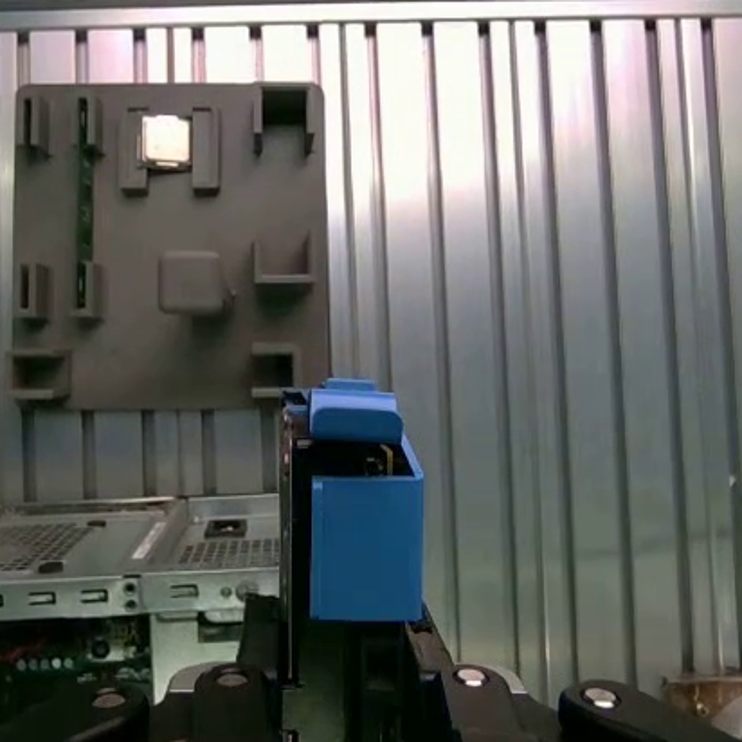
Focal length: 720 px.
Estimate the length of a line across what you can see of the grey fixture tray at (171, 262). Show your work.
Real size ≈ 21.3 cm
Opposite edges: (170, 85), (170, 407)
Size in the image = 407 − 85 = 322 px
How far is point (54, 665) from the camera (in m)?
0.44
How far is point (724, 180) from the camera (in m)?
0.49
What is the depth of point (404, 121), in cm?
48.7
